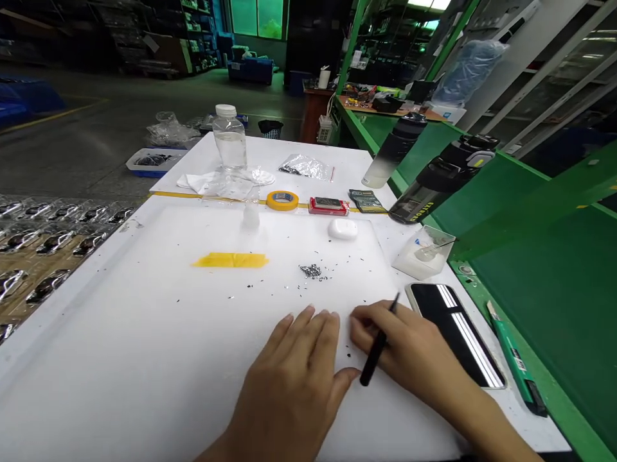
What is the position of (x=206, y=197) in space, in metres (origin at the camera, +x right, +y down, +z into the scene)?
(-0.229, -0.100, 0.432)

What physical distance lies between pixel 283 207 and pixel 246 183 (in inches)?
5.53

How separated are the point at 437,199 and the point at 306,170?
0.347 m

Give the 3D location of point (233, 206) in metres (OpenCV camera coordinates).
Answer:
(-0.161, -0.068, 0.415)

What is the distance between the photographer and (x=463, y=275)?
380 mm

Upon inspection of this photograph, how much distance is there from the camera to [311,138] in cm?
175.3

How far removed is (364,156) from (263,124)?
1754mm

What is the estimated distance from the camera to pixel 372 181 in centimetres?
56.1

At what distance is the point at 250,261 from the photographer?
307mm

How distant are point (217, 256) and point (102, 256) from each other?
7.30 inches

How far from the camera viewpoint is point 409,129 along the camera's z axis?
17.27 inches

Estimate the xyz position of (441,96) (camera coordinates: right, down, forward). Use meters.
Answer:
(0.945, -1.270, 1.462)

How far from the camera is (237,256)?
31.2cm

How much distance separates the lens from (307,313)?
248 millimetres

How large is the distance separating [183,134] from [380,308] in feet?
8.127

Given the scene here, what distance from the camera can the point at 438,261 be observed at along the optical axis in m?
0.347

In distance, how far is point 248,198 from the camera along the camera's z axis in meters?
0.450

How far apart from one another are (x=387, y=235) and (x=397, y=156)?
26.7cm
